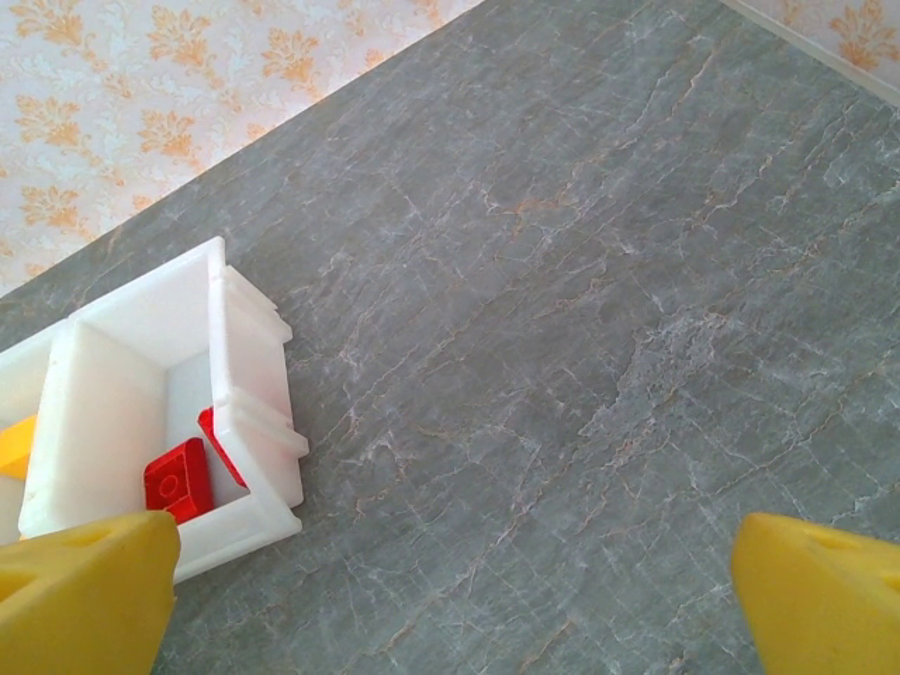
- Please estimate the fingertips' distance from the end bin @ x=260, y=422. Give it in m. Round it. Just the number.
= 0.22
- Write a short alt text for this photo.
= A gripper with yellow fingers hovers over a grey marbled surface beside a white divided bin holding red and orange-yellow pieces.
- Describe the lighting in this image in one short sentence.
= The scene is evenly and brightly lit, with the wallpaper-like patterned area at the top left looking rather washed out.
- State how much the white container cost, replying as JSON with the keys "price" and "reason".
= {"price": null, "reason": "The photo can't show what the container cost."}
